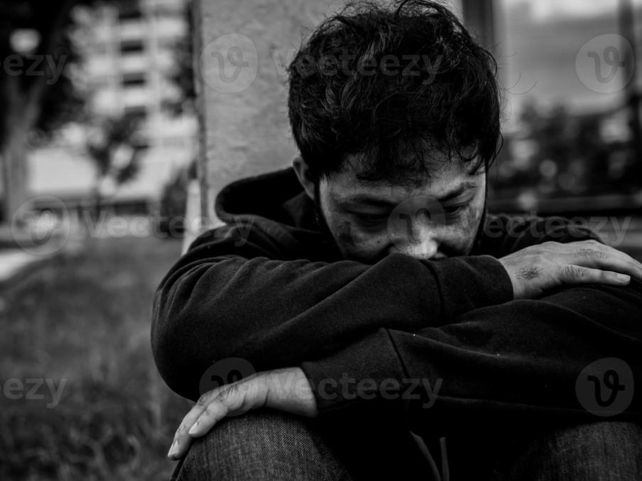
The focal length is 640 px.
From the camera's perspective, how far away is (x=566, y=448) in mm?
1264

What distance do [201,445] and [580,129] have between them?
85.9 ft

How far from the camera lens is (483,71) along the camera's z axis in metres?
1.58

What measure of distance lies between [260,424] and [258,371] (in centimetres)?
12

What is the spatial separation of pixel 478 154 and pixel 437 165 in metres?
0.13

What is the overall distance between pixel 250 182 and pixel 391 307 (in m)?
0.71

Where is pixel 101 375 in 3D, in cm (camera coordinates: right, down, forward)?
(-127, 78, 361)

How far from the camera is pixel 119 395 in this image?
3.40m

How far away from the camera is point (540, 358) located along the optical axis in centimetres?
130

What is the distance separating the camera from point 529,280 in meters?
1.46

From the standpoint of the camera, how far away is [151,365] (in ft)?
12.3

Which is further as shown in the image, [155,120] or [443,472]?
[155,120]

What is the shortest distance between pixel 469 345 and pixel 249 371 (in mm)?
461

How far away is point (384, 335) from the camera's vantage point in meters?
1.30

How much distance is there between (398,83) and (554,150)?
24.4 metres

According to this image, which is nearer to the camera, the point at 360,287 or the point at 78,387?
the point at 360,287

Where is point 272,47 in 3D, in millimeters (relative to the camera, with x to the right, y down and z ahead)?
(-186, -726, 2403)

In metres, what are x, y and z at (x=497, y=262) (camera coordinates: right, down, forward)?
(0.40, 0.05, 1.48)

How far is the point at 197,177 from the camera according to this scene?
2460mm

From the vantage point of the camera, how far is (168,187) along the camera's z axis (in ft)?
36.4

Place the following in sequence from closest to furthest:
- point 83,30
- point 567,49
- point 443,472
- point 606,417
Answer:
1. point 606,417
2. point 443,472
3. point 83,30
4. point 567,49

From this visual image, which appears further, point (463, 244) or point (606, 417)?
point (463, 244)

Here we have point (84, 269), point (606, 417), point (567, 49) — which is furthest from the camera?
point (567, 49)
